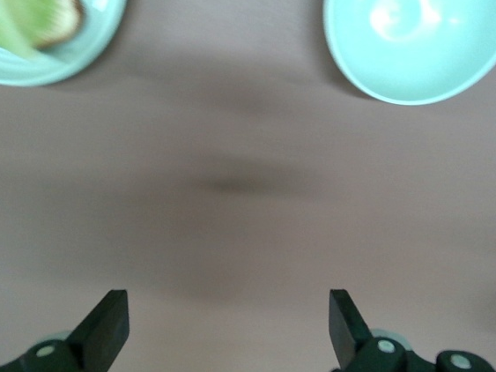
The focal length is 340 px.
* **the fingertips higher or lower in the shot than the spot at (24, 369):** higher
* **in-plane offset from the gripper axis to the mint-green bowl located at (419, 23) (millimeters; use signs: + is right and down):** 148, -170
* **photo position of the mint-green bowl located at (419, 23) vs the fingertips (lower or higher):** higher
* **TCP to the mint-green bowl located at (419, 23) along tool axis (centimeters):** 12.8
